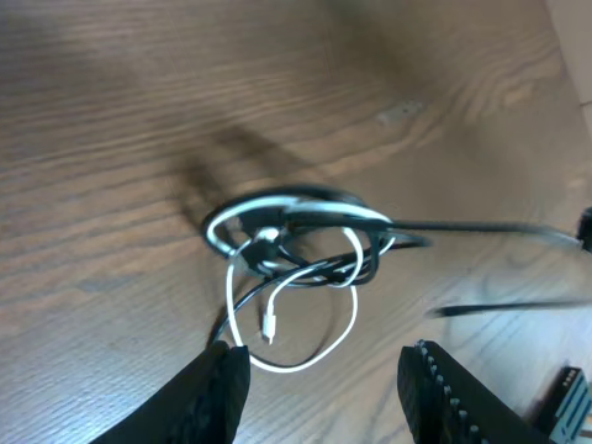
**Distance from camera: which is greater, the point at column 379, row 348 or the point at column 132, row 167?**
The point at column 379, row 348

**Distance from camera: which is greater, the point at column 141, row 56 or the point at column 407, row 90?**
The point at column 407, row 90

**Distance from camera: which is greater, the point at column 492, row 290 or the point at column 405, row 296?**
The point at column 492, row 290

